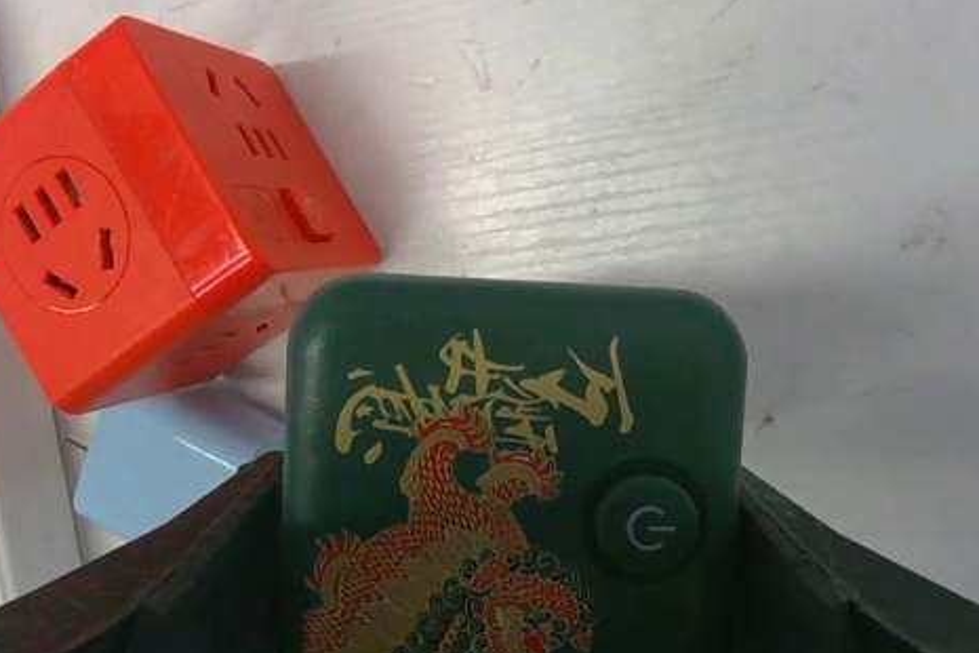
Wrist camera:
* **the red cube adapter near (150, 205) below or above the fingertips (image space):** above
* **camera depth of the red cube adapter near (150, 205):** 0.175 metres
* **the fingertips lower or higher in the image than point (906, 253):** lower
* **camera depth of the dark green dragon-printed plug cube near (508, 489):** 0.108 metres
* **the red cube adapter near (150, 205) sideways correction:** left: 0.068 metres
